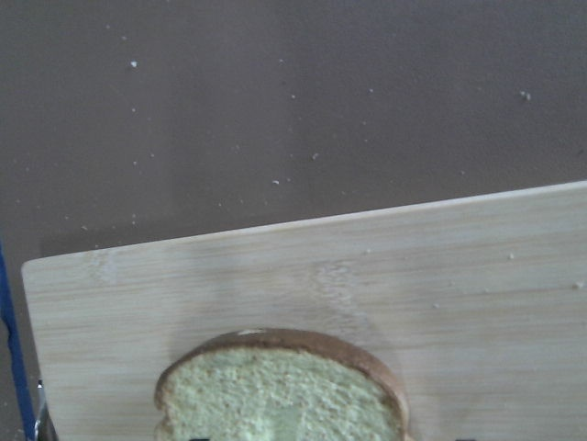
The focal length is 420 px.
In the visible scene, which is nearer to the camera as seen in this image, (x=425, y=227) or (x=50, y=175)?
(x=425, y=227)

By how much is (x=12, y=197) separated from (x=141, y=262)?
101 millimetres

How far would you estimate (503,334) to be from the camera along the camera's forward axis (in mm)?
161

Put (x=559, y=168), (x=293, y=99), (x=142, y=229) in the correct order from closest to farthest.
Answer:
(x=559, y=168)
(x=293, y=99)
(x=142, y=229)

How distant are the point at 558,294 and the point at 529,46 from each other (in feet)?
0.313

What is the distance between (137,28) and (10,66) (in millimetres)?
83

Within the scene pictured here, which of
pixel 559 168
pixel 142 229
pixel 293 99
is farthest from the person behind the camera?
pixel 142 229

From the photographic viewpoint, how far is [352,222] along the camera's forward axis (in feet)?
0.571

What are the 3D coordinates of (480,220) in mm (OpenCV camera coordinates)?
(70, 1, 160)

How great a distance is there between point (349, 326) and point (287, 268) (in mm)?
35

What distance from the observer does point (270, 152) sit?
0.196m

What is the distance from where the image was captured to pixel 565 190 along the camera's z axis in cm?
15.2

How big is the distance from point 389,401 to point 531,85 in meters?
0.137

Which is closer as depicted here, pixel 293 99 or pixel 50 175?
pixel 293 99

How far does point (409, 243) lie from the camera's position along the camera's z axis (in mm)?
167

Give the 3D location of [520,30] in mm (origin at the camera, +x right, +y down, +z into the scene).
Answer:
(89, -74, 165)

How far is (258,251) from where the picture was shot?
185 mm

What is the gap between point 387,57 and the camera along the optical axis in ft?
0.587

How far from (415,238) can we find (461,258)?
1.9 cm

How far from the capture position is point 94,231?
227mm

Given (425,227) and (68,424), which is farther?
(68,424)

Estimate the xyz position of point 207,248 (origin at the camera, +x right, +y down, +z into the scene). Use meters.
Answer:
(-0.039, 0.013, 0.192)

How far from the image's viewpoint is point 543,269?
15.5 cm
